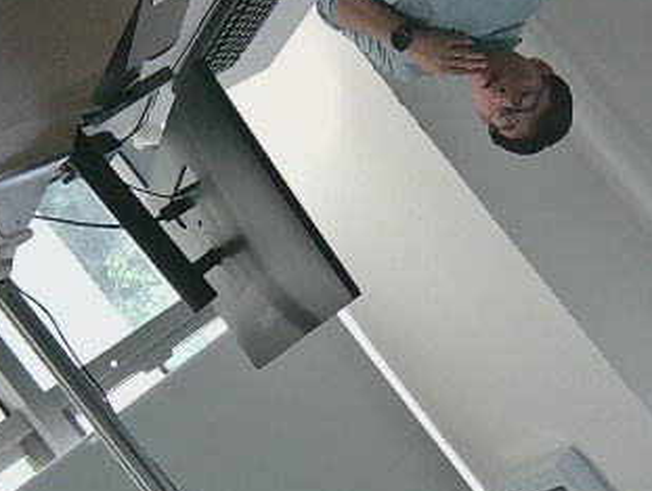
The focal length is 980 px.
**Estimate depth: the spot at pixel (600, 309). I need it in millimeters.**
2429 millimeters.

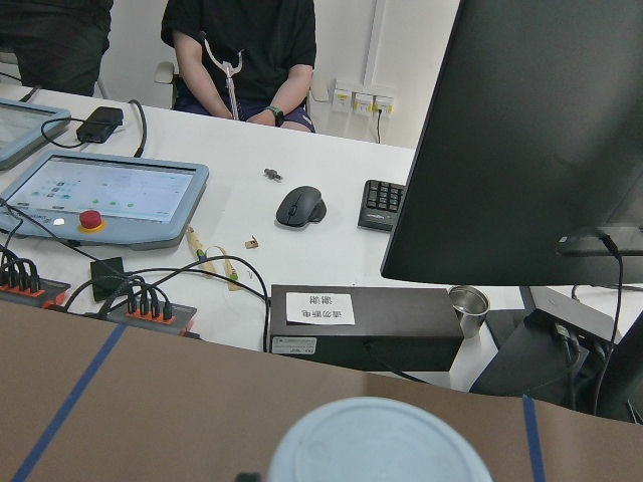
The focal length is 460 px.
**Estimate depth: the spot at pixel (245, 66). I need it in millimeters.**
1521 millimeters.

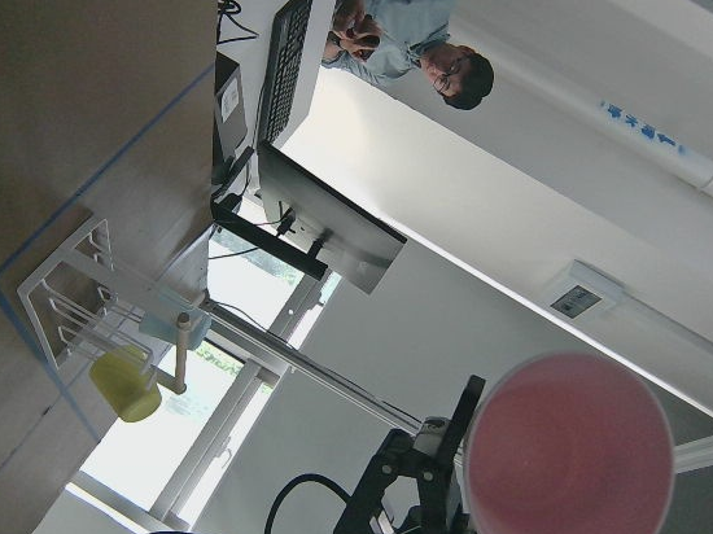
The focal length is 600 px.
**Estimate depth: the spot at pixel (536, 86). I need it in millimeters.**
2412 millimeters.

